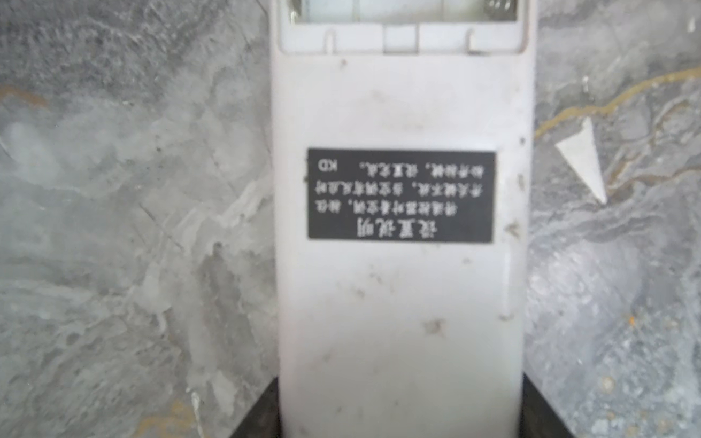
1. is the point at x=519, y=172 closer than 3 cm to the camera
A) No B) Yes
A)
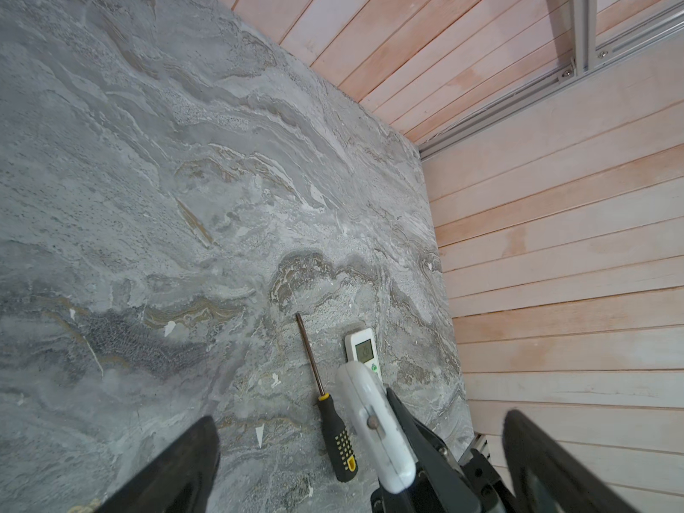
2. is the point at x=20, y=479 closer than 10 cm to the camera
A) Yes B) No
B)
